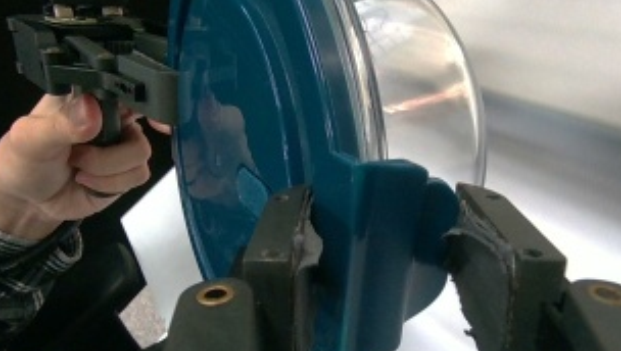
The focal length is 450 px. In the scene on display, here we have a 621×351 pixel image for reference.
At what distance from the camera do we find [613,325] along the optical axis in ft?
0.18

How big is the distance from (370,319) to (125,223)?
1.624 ft

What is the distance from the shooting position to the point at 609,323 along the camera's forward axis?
5.7cm

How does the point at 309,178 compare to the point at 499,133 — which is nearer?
the point at 309,178

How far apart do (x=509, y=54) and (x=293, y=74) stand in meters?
0.28

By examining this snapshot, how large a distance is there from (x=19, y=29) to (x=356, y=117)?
0.23 metres

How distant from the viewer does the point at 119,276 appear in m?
0.44

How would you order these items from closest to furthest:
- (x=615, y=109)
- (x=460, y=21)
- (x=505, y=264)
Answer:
(x=505, y=264)
(x=615, y=109)
(x=460, y=21)

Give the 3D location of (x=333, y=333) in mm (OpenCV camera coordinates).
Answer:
(5, 33, 91)

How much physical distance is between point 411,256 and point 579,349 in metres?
0.04

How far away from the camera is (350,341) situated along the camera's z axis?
0.294ft

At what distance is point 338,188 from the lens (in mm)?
86

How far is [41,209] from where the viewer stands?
0.30 metres

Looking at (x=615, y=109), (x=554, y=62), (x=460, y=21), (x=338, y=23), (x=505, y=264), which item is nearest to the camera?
(x=505, y=264)

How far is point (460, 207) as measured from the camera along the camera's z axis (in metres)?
0.09

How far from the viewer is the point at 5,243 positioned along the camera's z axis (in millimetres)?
315

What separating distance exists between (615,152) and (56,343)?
0.48 m

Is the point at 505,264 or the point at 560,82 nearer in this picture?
the point at 505,264

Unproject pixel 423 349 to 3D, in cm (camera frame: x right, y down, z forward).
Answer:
(6.4, 9.8, 24.2)

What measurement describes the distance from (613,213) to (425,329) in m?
0.12

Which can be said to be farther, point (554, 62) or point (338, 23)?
point (554, 62)

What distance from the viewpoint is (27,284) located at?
0.35 meters

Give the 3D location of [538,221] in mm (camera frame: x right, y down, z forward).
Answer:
(133, 27, 248)
